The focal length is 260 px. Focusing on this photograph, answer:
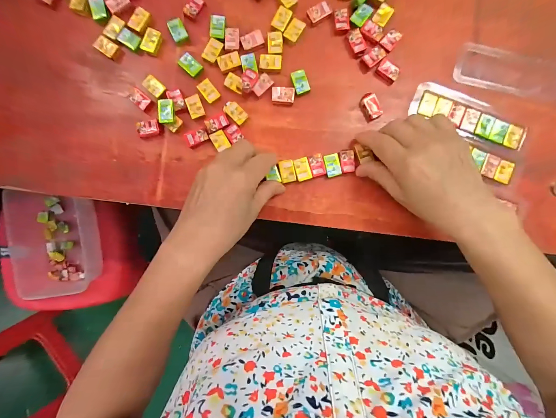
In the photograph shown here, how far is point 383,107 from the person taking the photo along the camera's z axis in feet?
0.991

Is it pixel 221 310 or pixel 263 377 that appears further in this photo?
pixel 221 310

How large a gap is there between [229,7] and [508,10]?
1.070 feet

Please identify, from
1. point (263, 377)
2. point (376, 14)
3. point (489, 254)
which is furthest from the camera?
point (376, 14)

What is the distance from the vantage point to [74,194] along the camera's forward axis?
306mm

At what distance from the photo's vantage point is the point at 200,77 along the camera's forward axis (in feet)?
0.984

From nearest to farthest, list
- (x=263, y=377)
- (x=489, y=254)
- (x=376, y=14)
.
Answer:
(x=263, y=377)
(x=489, y=254)
(x=376, y=14)

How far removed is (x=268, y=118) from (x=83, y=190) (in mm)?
232

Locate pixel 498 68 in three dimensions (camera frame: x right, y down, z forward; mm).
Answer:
(257, -162, 301)

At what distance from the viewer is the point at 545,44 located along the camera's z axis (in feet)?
0.978

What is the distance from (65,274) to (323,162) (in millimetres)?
634

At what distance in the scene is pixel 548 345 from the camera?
23.3 centimetres

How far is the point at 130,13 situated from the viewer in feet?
0.969

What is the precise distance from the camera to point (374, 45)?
29.8cm

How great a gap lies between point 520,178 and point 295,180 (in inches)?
10.20

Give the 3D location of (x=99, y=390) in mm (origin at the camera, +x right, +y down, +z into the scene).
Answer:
(-155, 158, 225)

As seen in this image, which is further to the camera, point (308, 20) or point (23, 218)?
point (23, 218)

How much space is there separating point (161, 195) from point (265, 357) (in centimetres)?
21.1

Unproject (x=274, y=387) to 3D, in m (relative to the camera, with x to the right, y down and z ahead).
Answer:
(-0.002, 0.122, 0.177)

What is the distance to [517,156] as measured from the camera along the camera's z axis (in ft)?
0.974

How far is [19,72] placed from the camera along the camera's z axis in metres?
0.306

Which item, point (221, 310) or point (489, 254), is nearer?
point (489, 254)

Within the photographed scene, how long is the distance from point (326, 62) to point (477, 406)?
0.341 metres
